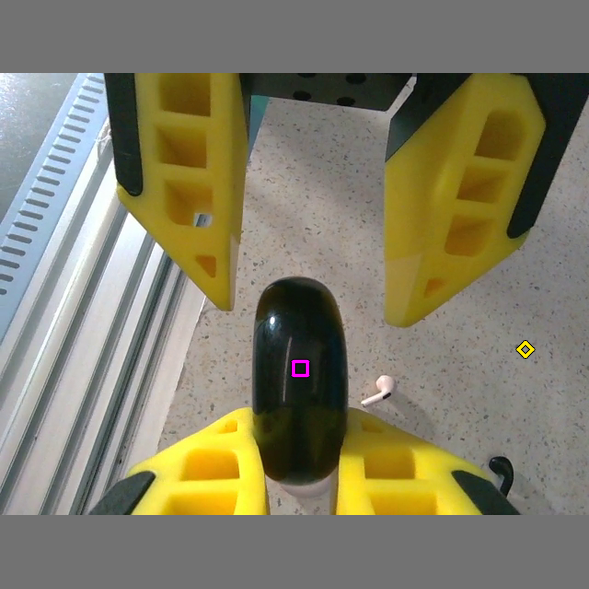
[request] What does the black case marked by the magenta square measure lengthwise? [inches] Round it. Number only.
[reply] 2
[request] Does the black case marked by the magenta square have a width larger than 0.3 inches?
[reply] Yes
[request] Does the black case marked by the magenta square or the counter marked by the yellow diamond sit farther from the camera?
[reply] counter
